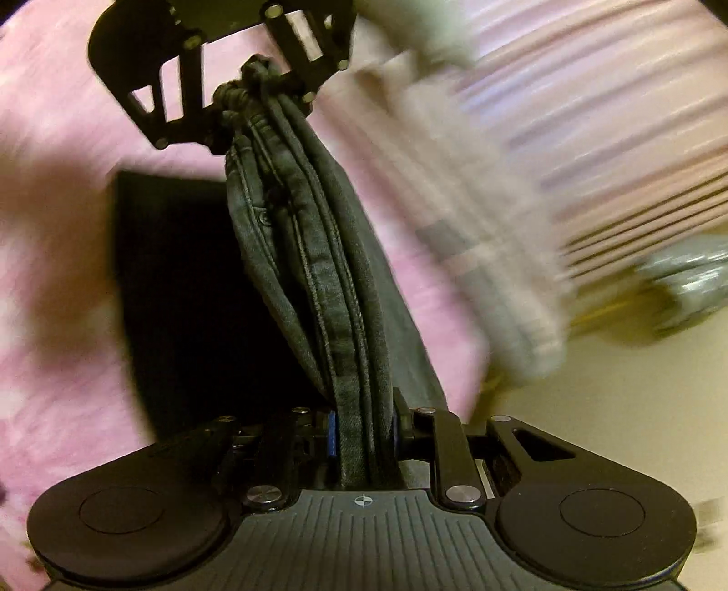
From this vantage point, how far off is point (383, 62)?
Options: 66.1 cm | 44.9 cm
44.9 cm

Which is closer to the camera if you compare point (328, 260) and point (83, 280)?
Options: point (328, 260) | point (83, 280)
point (328, 260)

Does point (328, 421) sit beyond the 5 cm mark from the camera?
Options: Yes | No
Yes

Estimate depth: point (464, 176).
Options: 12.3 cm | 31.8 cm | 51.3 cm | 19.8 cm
51.3 cm

